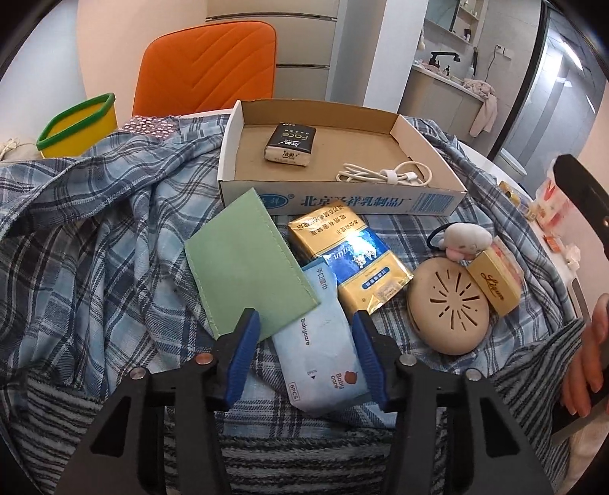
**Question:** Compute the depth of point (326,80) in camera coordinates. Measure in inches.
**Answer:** 32.2in

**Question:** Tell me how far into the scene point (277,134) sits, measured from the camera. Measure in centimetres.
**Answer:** 23.5cm

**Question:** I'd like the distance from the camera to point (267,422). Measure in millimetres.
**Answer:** 103mm

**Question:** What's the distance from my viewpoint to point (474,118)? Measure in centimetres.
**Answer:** 113.5cm

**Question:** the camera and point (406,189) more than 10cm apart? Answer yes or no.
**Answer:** Yes

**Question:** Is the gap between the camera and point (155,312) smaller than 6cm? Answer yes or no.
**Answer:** No

